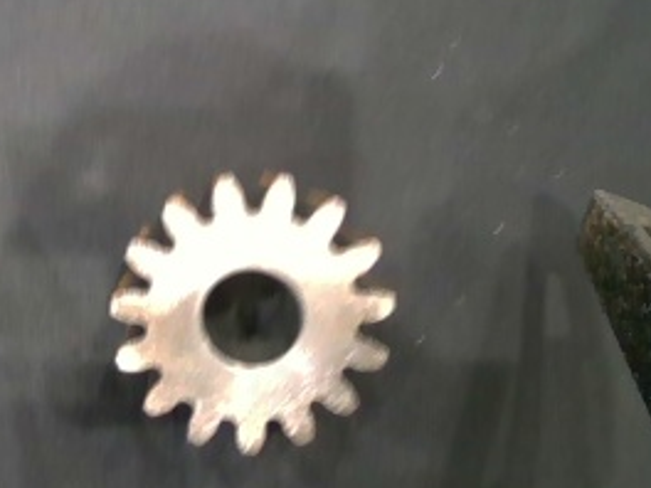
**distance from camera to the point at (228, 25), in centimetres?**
13.7 cm

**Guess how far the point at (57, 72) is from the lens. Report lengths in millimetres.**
133 mm

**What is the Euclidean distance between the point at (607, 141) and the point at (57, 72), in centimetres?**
9.7 cm

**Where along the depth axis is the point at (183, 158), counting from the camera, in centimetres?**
13.9 cm

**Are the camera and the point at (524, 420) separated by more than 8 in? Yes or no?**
no

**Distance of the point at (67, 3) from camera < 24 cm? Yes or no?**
yes

